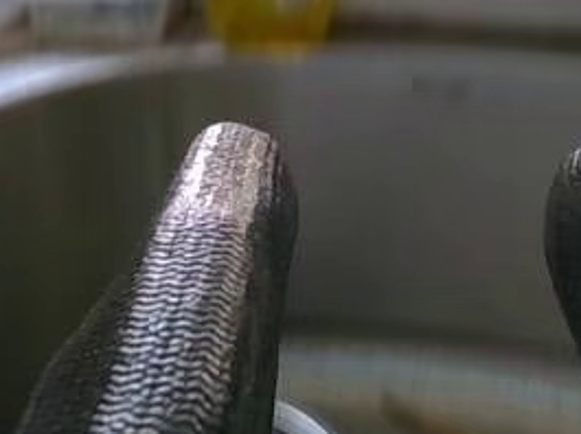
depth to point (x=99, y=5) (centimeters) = 46
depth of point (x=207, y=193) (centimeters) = 8
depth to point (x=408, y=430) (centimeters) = 49
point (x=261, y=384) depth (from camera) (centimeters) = 7
